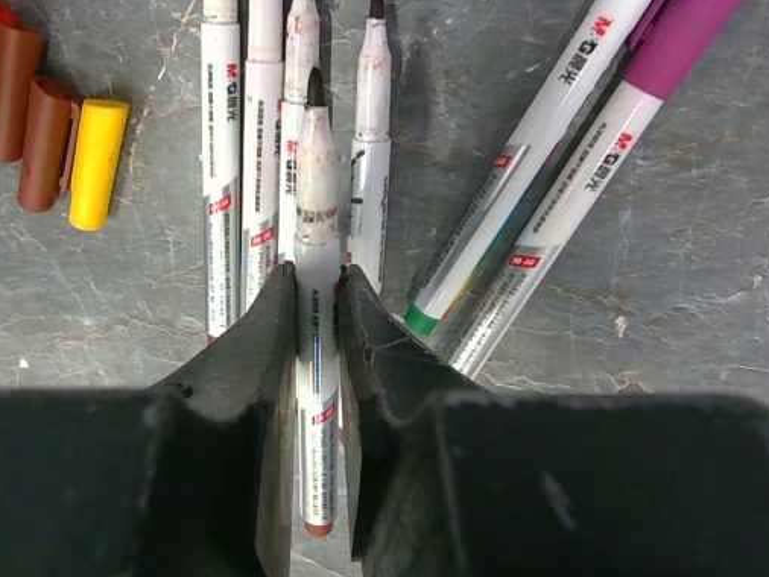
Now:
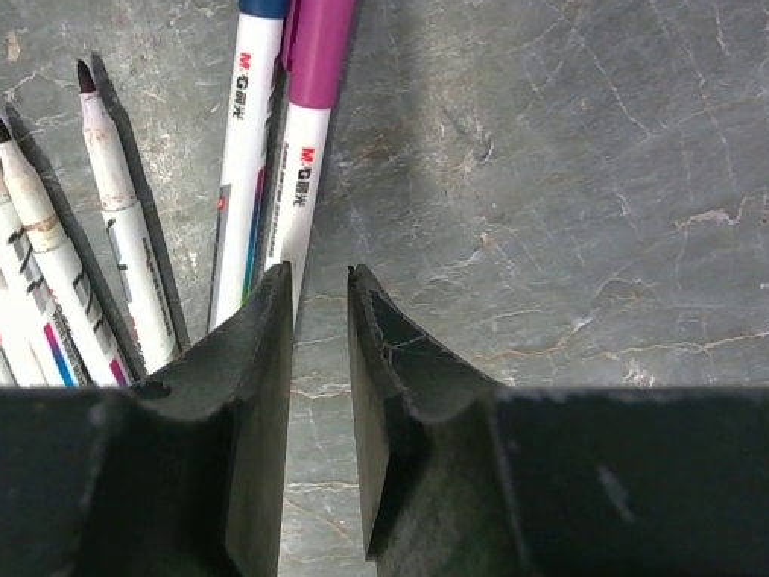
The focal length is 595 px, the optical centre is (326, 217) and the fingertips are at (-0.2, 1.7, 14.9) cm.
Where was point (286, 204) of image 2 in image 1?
[578, 184]
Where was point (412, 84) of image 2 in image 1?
[754, 100]
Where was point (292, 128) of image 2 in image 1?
[618, 109]
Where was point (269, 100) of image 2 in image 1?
[601, 75]
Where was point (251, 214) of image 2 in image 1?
[528, 184]
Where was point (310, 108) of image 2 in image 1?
[651, 94]
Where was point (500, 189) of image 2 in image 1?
out of view
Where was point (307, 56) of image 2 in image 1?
[668, 40]
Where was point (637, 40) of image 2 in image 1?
out of view
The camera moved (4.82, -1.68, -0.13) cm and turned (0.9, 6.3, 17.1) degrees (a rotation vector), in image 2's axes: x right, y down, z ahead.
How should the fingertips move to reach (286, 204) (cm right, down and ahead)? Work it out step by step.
Same point in image 1: (578, 184)
Lens distortion: small
With the camera's turn undone = (578, 184) rotated by (-0.9, -6.3, -17.1) degrees = (486, 134)
Parallax in x = 486 - 286 = 200 px
Pixels from centre = 486 - 326 = 160 px
Depth = (focal length × move right - pixels from centre × move ahead) / parallax = (595 × 4.82 - 160 × (-0.13)) / 200 = (2867.9 - (-20.8)) / 200 = 2888.7 / 200 = 14.4 cm
Right of the camera = (x - centre x) × depth / focal length = (286 - 326) × 14.4 / 595 = -1.0 cm
Down from the camera = (y - centre y) × depth / focal length = (204 - 217) × 14.4 / 595 = -0.3 cm
Offset = (right, down, depth) - fingertips = (-1.0, -0.3, 14.4) - (-0.2, 1.7, 14.9) = (-0.8, -2.0, -0.5) cm
Between the fingers? maybe
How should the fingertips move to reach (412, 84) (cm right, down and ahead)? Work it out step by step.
Same point in image 1: (754, 100)
Lens distortion: small
With the camera's turn undone = (754, 100) rotated by (-0.9, -6.3, -17.1) degrees = (614, 14)
Parallax in x = 614 - 412 = 202 px
Pixels from centre = 614 - 326 = 288 px
Depth = (focal length × move right - pixels from centre × move ahead) / parallax = (595 × 4.82 - 288 × (-0.13)) / 202 = (2867.9 - (-37.44)) / 202 = 2905.34 / 202 = 14.4 cm
Right of the camera = (x - centre x) × depth / focal length = (412 - 326) × 14.4 / 595 = 2.1 cm
Down from the camera = (y - centre y) × depth / focal length = (84 - 217) × 14.4 / 595 = -3.2 cm
Offset = (right, down, depth) - fingertips = (2.1, -3.2, 14.4) - (-0.2, 1.7, 14.9) = (2.3, -4.9, -0.5) cm
Between the fingers? no
